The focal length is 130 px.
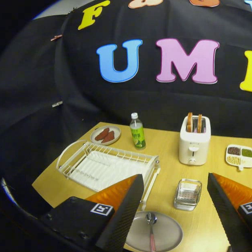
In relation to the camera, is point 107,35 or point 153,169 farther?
point 107,35

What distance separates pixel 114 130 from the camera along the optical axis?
2.843 feet

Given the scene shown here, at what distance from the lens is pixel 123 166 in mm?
567

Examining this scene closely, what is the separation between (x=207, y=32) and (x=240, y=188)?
80.7 centimetres

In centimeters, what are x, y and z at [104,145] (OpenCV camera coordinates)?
(-12.7, 12.3, 74.9)

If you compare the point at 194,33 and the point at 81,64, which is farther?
the point at 81,64

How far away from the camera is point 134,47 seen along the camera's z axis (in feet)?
2.191

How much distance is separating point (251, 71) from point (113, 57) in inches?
33.74

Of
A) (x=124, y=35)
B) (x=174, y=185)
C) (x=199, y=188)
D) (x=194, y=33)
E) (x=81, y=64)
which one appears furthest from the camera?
(x=81, y=64)

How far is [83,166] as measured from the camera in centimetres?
62.1

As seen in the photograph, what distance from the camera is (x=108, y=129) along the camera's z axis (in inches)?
34.27

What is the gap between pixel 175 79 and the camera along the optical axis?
0.666m

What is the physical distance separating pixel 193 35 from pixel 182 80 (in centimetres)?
31.5

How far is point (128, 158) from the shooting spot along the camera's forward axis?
0.612 m

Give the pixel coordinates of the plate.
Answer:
(157, 231)

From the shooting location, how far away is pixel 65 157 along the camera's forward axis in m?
0.714

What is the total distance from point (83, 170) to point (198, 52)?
2.950 ft

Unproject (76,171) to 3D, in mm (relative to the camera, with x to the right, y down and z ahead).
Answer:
(-270, 245, 599)
